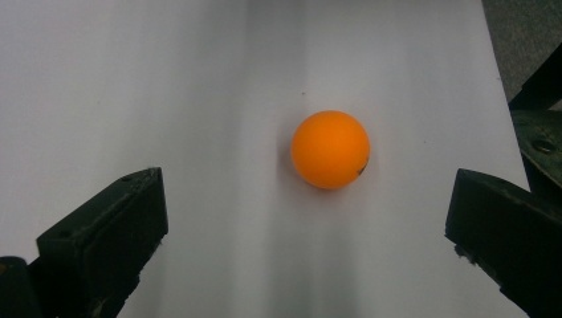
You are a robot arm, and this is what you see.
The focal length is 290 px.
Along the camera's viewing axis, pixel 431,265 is 5.9 in out.
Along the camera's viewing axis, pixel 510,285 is 2.8 in out.
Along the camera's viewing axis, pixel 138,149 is 7.0 in out.
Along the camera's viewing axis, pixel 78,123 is 7.2 in out.
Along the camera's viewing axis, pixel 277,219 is 6.3 in out.
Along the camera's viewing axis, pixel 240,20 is 7.9 in out.
